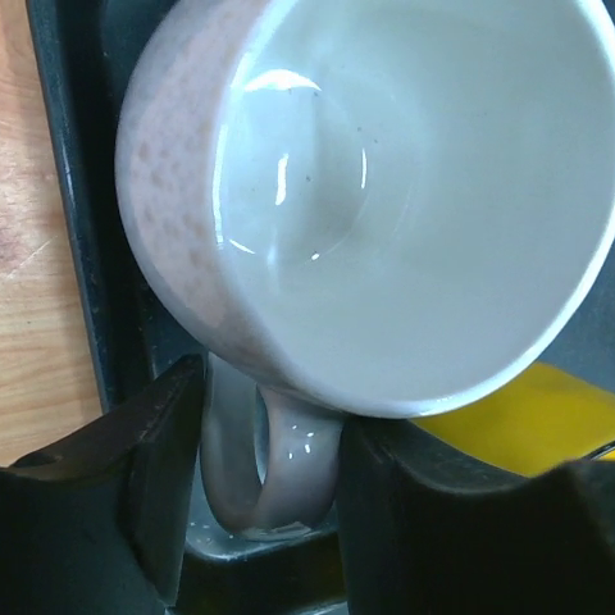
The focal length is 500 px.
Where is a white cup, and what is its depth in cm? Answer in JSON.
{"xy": [373, 191], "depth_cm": 13.6}
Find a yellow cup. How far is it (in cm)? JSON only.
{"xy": [546, 419], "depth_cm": 12.6}
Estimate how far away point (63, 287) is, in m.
0.148
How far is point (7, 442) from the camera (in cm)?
15.7
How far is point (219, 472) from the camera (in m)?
0.130
